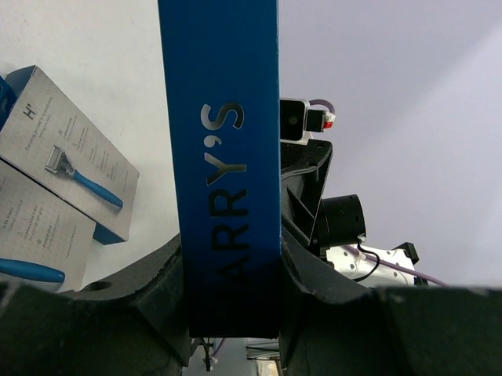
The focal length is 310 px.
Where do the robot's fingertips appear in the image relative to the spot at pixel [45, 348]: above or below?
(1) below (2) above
(2) above
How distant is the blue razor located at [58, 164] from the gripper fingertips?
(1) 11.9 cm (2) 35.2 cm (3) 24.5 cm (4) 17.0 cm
(3) 24.5 cm
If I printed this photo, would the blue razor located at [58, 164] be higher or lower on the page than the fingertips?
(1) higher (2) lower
(1) higher
